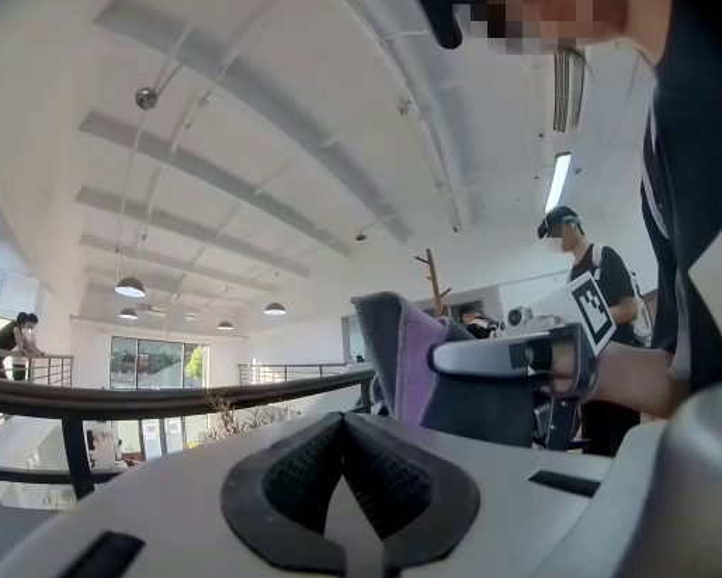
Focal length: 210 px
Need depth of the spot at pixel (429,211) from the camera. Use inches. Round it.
159 inches

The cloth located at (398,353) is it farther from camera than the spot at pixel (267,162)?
no

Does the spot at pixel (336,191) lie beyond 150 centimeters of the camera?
yes

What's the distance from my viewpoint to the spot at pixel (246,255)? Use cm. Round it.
461 centimeters

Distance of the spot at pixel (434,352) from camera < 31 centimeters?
yes

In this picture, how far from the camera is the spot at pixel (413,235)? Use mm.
4756 millimeters

